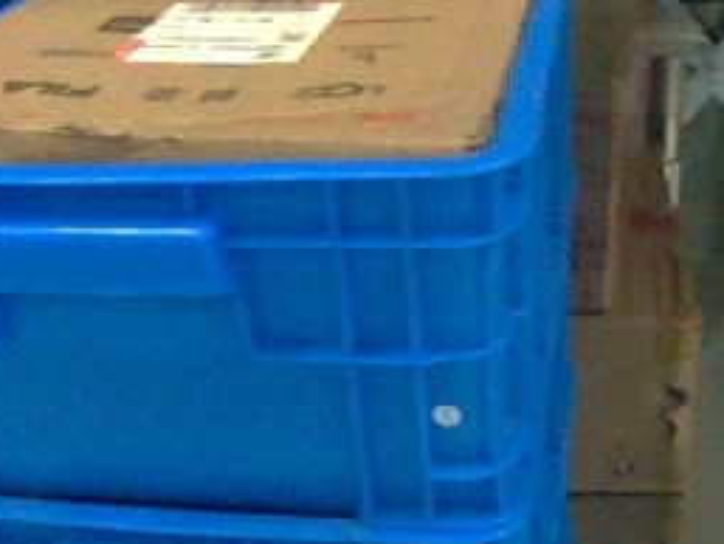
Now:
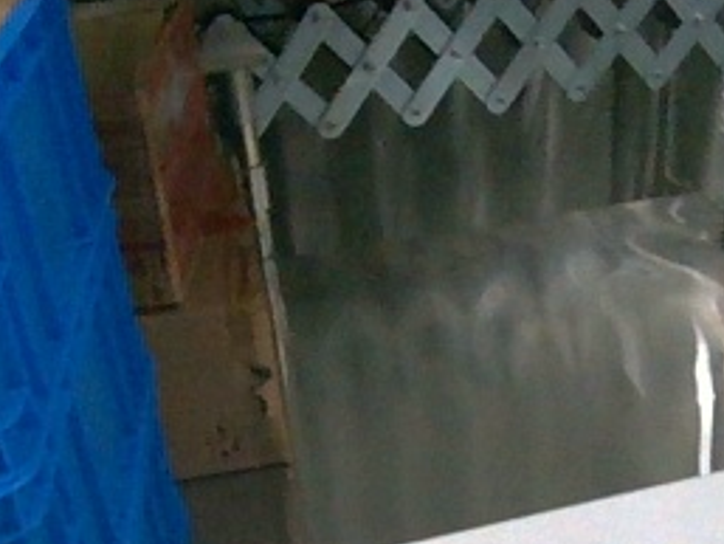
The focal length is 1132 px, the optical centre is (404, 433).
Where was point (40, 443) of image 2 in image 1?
[530, 482]
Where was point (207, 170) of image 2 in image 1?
[640, 165]
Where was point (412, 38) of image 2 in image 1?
out of view
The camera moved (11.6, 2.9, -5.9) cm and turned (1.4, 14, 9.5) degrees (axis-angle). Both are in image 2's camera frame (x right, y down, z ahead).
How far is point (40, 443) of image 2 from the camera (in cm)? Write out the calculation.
In image 1: (530, 482)
Lens distortion: small
Corrected for the turn = (530, 482) rotated by (-1.4, -14, -9.5) degrees = (262, 511)
Shift in x = 262 - 40 = 222 px
Pixels from centre = 262 - 404 = -142 px
Depth = (focal length * move right - pixels from centre * move ahead) / shift = (1132 * 11.6 - (-142) * (-5.9)) / 222 = (13131.2 - 837.8) / 222 = 12293.4 / 222 = 55.4 cm
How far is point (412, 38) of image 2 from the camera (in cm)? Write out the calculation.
In image 1: out of view, so can't triangulate
Depth by eye: about 140.0 cm
